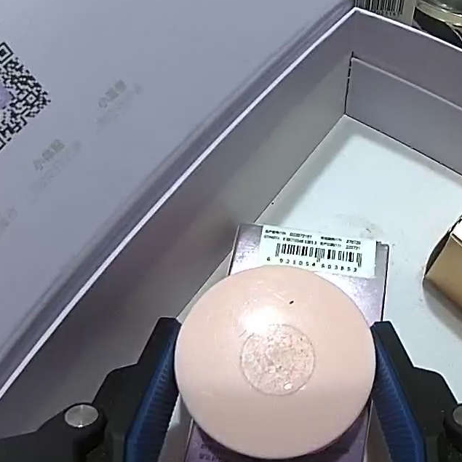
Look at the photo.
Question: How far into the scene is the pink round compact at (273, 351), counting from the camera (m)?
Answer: 0.103

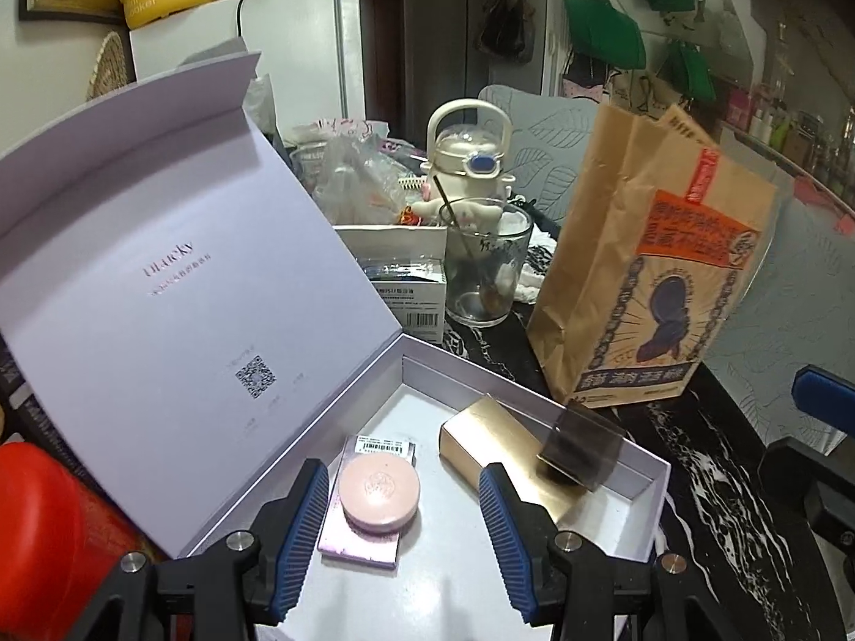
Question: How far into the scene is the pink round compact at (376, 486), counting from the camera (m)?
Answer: 0.219

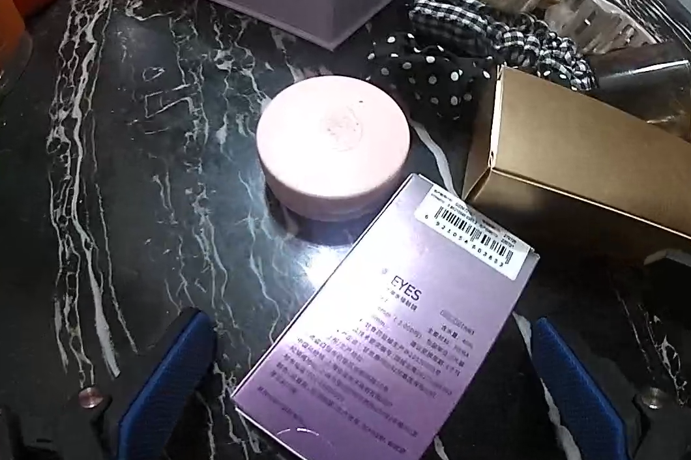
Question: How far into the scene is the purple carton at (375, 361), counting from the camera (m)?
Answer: 0.100

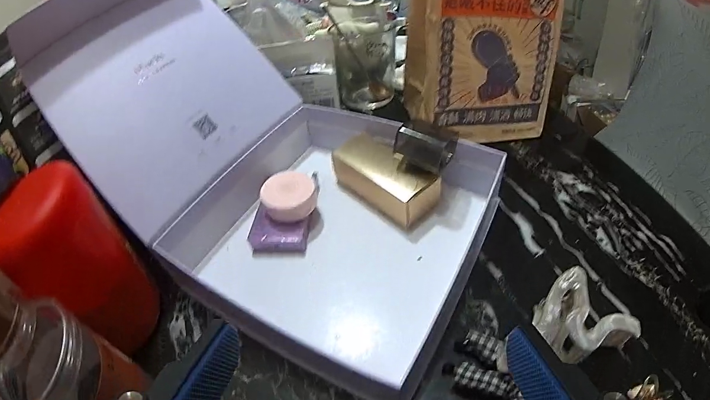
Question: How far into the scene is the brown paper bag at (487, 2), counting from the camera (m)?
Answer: 0.284

